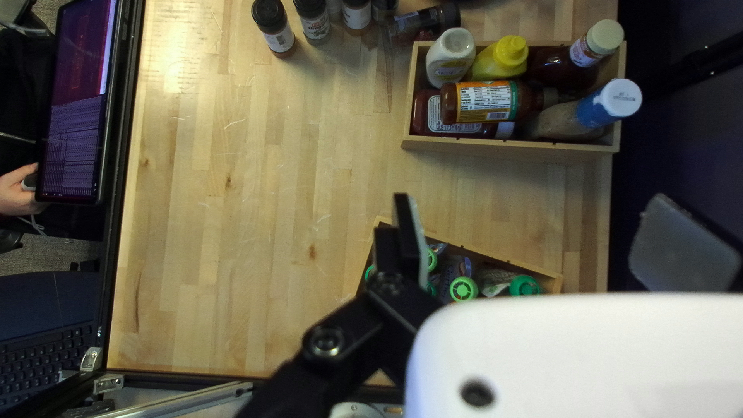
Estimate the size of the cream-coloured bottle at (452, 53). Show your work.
Physical size ≈ 9.0 cm
Edge pixels: (430, 83), (470, 32)
Size in the image = √((470 − 430)² + (83 − 32)²) = 65 px
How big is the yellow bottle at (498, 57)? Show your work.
Physical size ≈ 6.6 cm
Edge pixels: (474, 60), (527, 54)
Size in the image = √((527 − 474)² + (60 − 54)²) = 53 px
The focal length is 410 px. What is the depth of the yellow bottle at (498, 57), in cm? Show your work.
Depth = focal length × physical size / size in the image = 410 × 6.6 / 53 = 51.1 cm
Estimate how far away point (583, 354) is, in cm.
7.5
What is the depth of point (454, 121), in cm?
54.9
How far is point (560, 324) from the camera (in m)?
0.083
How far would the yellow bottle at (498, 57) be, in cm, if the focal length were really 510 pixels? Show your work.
Depth = focal length × physical size / size in the image = 510 × 6.6 / 53 = 63.5 cm
